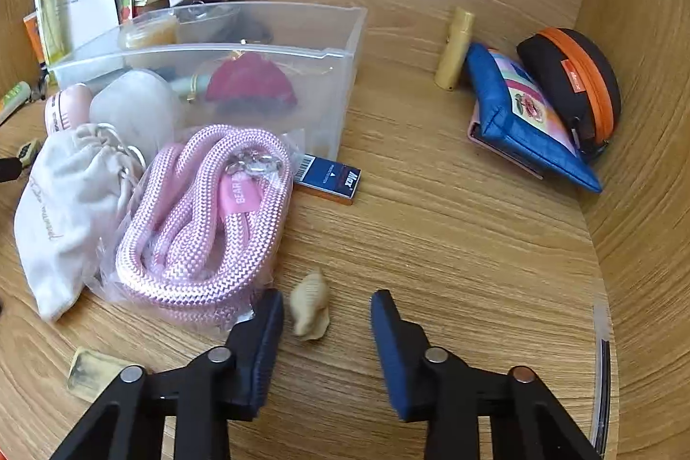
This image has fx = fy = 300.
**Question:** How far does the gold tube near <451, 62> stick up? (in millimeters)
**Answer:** 96 millimetres.

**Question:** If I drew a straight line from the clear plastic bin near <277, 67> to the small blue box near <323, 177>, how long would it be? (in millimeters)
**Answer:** 68 millimetres.

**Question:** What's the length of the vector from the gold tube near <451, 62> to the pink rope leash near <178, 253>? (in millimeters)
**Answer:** 318 millimetres.

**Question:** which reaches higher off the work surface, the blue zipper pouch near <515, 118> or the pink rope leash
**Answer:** The blue zipper pouch.

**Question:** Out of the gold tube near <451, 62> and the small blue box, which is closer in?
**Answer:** The small blue box.

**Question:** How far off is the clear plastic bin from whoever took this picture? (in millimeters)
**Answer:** 141 millimetres.

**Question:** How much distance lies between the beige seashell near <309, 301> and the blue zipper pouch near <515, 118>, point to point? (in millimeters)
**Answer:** 185 millimetres.

